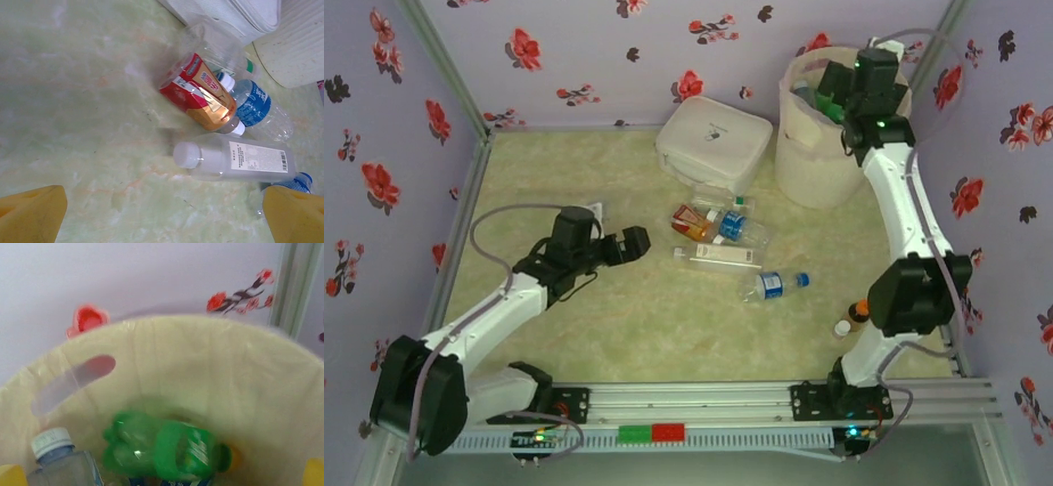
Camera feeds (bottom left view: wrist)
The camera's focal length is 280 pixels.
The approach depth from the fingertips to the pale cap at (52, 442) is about 0.120 m.
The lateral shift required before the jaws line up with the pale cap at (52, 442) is 0.094 m left.
